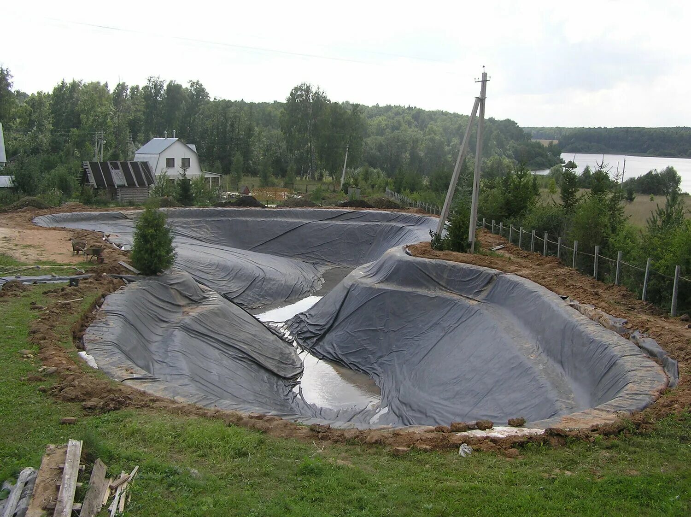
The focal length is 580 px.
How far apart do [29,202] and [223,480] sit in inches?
1141

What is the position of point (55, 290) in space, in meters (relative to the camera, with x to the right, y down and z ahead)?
(-7.21, 0.78, 14.36)

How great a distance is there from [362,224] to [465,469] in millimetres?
26082

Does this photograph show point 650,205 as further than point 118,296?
Yes

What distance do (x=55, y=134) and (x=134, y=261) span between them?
5545 centimetres

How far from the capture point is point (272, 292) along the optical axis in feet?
78.3

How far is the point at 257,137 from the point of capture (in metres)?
69.4

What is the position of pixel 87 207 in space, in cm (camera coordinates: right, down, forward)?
(-1386, -276, 3103)

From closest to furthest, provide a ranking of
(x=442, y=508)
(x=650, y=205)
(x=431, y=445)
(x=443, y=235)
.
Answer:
(x=442, y=508)
(x=431, y=445)
(x=443, y=235)
(x=650, y=205)

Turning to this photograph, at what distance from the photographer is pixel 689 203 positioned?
119 feet

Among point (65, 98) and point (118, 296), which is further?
point (65, 98)

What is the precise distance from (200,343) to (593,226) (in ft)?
41.4

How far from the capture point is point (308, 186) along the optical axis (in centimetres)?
5928

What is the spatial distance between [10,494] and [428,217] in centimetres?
2733

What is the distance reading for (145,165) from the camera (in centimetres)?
4119

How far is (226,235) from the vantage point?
3114 centimetres

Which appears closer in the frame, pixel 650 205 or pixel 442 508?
pixel 442 508

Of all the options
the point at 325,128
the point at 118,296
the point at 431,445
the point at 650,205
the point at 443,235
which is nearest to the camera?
the point at 431,445

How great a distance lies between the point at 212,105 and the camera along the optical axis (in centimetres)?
7594

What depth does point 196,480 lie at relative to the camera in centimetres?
610

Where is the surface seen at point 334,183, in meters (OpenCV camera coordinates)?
(-1.14, -7.62, 58.53)

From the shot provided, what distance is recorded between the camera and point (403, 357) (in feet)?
51.2

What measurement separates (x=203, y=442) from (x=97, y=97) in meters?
75.5
